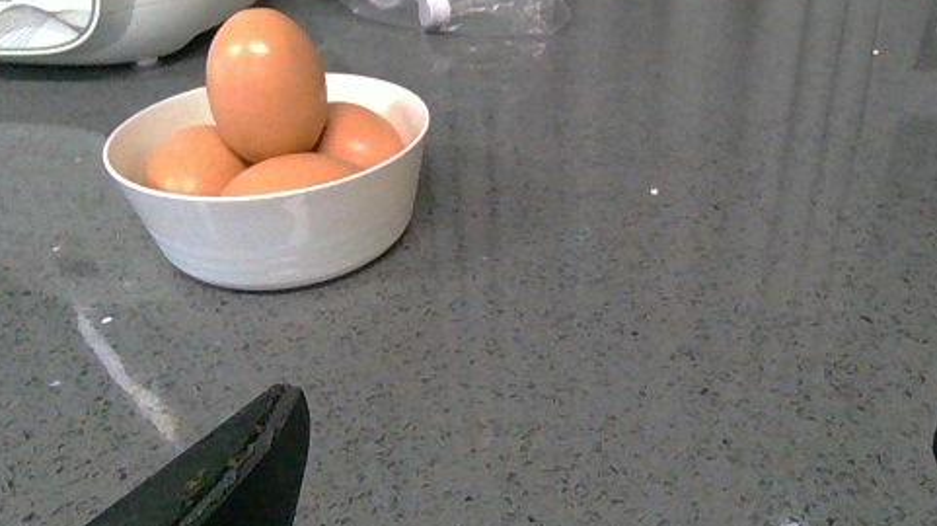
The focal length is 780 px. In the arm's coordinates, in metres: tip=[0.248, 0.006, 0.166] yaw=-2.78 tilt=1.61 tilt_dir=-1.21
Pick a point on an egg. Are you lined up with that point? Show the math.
Egg: pixel (265, 73)
Spot straight below the gripper: below the picture
Offset right in the picture ≈ -0.109 m
Offset up in the picture ≈ 0.194 m
Picture right, in the arm's axes = (cos(yaw), sin(yaw)) = (cos(-2.78), sin(-2.78)) = (-0.935, -0.354)
Picture up, in the arm's axes = (-sin(yaw), cos(yaw)) = (0.354, -0.935)
Move = offset right × picture right + offset up × picture up = -0.109 × (-0.935, -0.354) + 0.194 × (0.354, -0.935) = (0.171, -0.143) m
New position = tip + move = (0.248, 0.006) + (0.171, -0.143) = (0.419, -0.137) m
Distance to move = √(0.171² + (-0.143)²) = 0.223 m
Lined up (within 0.02 m)? 0.223 ≥ 0.02, so no
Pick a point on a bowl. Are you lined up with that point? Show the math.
Bowl: pixel (293, 238)
Spot straight below the gripper: below the picture
Offset right in the picture ≈ -0.096 m
Offset up in the picture ≈ 0.154 m
Picture right, in the arm's axes = (cos(yaw), sin(yaw)) = (cos(-2.78), sin(-2.78)) = (-0.935, -0.354)
Picture up, in the arm's axes = (-sin(yaw), cos(yaw)) = (0.354, -0.935)
Move = offset right × picture right + offset up × picture up = -0.096 × (-0.935, -0.354) + 0.154 × (0.354, -0.935) = (0.144, -0.110) m
New position = tip + move = (0.248, 0.006) + (0.144, -0.110) = (0.392, -0.104) m
Distance to move = √(0.144² + (-0.110)²) = 0.181 m
Lined up (within 0.02 m)? 0.181 ≥ 0.02, so no
